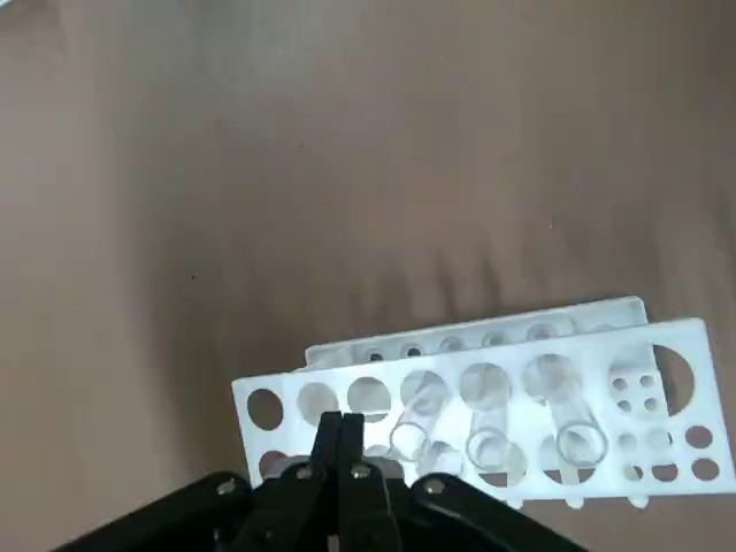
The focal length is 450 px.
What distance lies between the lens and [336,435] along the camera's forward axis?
132 millimetres

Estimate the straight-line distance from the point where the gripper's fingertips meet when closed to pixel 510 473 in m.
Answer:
0.09

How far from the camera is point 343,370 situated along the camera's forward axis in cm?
22.0

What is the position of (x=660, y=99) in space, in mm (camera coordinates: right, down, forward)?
(166, -102, 251)

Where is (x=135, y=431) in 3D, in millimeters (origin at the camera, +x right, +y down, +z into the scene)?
(-206, 136, 389)

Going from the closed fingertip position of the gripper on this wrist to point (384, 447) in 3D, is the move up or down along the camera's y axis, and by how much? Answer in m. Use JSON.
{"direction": "down", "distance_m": 0.027}

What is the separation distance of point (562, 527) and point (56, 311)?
453mm

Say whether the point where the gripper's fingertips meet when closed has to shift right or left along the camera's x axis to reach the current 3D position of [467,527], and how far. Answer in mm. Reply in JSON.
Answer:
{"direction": "right", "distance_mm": 28}

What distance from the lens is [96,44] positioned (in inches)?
14.97

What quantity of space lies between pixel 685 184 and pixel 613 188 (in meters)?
0.04

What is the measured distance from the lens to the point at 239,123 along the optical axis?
13.35 inches

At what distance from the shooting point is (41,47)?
0.40 metres

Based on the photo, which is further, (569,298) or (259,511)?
(569,298)

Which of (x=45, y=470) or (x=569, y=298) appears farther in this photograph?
(x=45, y=470)

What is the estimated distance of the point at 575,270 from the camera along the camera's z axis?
0.886 ft

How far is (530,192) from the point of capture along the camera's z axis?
0.905ft

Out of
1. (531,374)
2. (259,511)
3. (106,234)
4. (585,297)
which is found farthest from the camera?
(106,234)

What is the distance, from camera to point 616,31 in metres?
0.26

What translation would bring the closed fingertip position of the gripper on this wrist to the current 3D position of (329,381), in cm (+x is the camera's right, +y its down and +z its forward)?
(-1.2, -0.3, 6.7)

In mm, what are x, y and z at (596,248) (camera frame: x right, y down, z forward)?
(136, -17, 266)

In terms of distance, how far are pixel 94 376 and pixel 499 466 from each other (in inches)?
14.52

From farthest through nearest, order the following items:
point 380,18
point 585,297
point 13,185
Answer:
point 13,185
point 380,18
point 585,297

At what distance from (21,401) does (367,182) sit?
0.41 metres

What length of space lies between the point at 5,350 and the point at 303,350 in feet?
1.08

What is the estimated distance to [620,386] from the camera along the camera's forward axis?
0.26 m

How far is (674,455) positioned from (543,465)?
0.164 feet
